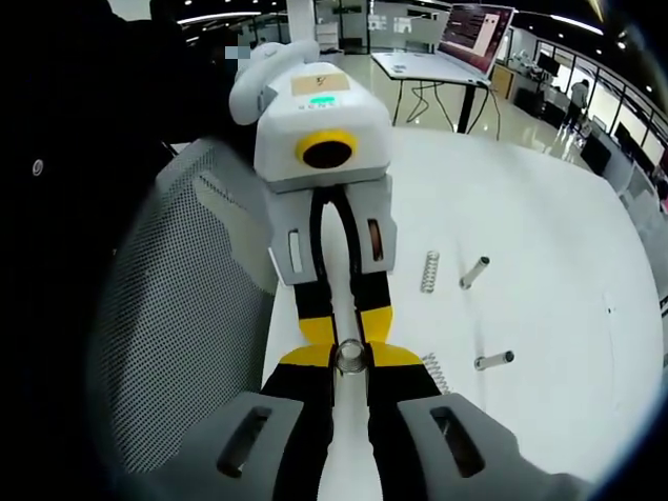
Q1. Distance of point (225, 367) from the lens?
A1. Roughly 20.3 centimeters

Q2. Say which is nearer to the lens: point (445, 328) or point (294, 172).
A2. Point (294, 172)

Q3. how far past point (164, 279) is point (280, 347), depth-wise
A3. Roughly 5.5 centimeters

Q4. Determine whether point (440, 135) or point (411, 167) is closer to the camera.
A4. Point (411, 167)

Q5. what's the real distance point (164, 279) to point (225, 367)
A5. Roughly 11.6 centimeters

